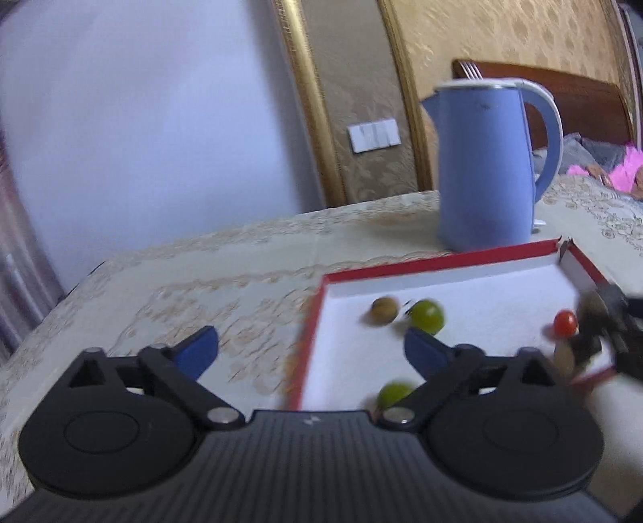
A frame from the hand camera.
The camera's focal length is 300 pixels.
The small brown fruit near 384,310 sits 28.8 centimeters from the camera.
The physical width of the small brown fruit near 384,310 comes out to 3.0 centimeters.
The z-distance from the camera to the red cherry tomato near 565,323 is 19.7 centimeters.
Of the blue electric kettle near 488,165 and the green tomato near 427,317, the one sitting further away is the blue electric kettle.
The straight-line distance between the red cherry tomato near 565,323 and the blue electric kettle near 488,165 is 21.0 centimeters.
